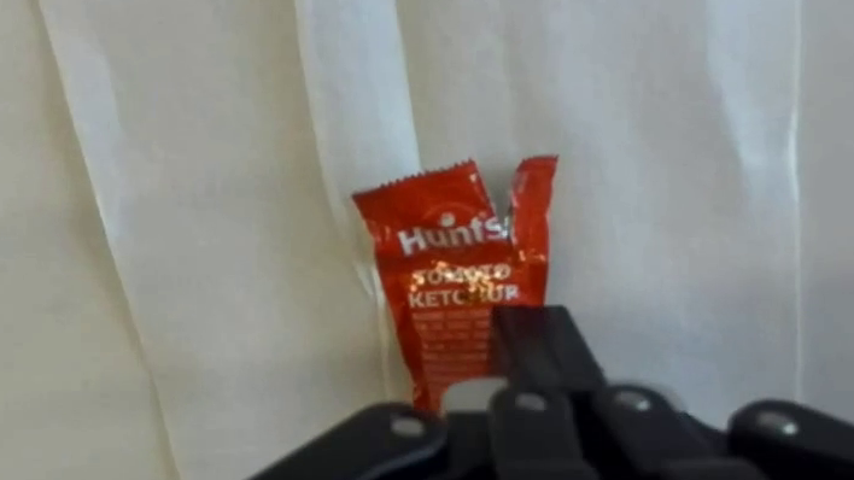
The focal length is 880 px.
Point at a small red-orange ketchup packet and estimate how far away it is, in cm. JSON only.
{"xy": [458, 253], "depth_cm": 19.8}
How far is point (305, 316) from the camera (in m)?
0.21
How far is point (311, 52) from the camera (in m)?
0.19
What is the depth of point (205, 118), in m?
0.19
